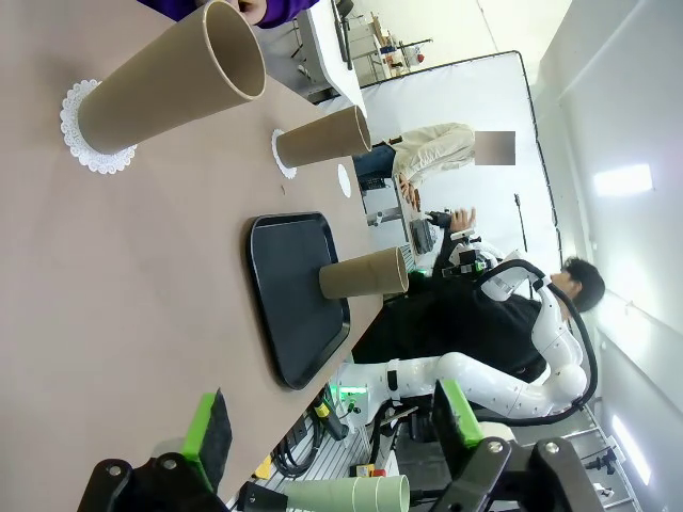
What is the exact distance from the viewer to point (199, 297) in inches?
15.86

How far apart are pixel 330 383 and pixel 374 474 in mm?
329

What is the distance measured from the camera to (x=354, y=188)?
114.9 centimetres

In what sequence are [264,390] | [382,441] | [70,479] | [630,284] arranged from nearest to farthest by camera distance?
[70,479], [264,390], [382,441], [630,284]

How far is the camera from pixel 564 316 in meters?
1.065

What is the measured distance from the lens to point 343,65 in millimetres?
1450

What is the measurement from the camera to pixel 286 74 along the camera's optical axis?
10.803 ft

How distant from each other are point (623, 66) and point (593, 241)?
76.96 inches

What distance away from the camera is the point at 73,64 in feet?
0.860

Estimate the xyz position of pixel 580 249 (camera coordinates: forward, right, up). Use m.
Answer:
(3.543, 2.554, 0.115)

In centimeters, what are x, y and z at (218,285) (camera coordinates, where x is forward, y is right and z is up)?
(44.3, -14.3, -3.0)

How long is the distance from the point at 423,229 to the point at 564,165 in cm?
216.3

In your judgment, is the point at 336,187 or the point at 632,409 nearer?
the point at 336,187

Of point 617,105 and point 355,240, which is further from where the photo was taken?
point 617,105

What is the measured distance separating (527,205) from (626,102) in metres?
1.354

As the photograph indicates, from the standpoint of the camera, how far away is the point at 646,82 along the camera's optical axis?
1844 mm

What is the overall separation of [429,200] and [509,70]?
4.842 ft

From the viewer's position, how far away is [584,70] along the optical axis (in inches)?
105.80

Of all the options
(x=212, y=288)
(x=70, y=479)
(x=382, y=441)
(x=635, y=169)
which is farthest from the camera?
(x=635, y=169)

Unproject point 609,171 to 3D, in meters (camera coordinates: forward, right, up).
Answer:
(2.756, 2.391, 0.783)

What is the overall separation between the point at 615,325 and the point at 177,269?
13.508 feet

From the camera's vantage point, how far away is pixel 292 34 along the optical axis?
3.651m
